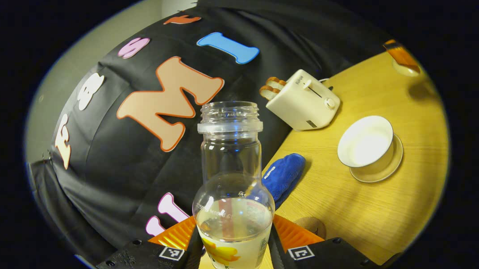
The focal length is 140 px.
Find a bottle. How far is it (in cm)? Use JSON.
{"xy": [233, 203], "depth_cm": 7.9}
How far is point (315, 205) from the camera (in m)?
0.185
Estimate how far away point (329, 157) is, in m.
0.234
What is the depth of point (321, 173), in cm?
23.0
